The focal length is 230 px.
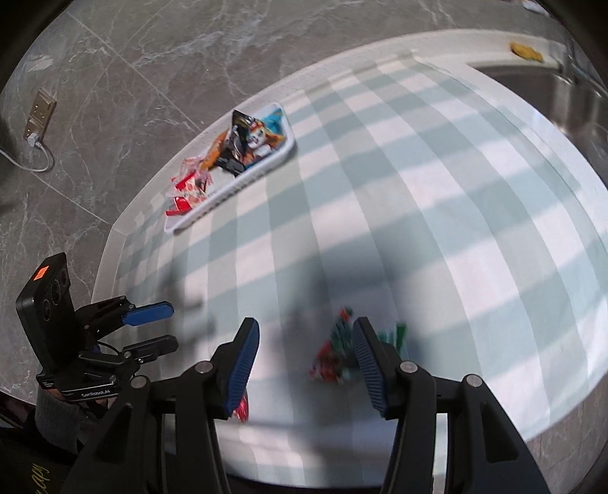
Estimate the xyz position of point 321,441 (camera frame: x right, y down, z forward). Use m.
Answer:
(0.014, 0.152, 0.152)

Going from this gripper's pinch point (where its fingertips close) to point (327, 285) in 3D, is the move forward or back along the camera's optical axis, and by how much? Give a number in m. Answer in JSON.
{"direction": "forward", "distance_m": 0.082}

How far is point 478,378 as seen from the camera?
0.060m

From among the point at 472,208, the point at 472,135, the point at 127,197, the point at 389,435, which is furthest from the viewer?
the point at 127,197

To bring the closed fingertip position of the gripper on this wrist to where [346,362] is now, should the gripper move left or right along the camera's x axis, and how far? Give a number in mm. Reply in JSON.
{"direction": "right", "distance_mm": 29}

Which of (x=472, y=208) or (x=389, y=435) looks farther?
(x=472, y=208)

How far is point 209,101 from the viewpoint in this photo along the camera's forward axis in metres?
0.366

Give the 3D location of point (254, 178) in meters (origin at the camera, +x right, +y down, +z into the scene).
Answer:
(-0.076, -0.126, 0.326)

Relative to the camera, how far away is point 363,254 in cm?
20.7

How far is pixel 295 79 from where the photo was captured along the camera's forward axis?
0.352 meters

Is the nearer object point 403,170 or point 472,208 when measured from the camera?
point 472,208

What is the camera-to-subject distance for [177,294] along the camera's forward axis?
31.9 cm

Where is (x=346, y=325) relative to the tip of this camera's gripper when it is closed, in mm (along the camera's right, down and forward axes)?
(31, 13, 43)

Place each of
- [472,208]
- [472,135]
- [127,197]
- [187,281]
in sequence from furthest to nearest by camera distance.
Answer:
1. [127,197]
2. [187,281]
3. [472,135]
4. [472,208]

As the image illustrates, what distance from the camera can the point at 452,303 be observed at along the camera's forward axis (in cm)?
15.3

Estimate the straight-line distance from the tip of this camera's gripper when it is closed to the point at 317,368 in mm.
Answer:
72

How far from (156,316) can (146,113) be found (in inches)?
17.51

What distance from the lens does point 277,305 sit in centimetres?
22.7

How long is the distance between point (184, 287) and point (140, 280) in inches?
7.90

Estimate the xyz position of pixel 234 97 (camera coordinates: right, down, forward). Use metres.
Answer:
(-0.145, -0.339, 0.373)

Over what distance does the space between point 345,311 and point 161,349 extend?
16.4 centimetres

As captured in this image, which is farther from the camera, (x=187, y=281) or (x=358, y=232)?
(x=187, y=281)

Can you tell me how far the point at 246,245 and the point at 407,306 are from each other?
199 mm

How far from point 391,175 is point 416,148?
2.12 inches

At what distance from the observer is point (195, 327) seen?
0.889 feet

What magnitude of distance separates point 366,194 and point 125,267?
1.970 feet

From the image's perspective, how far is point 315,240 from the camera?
0.776ft
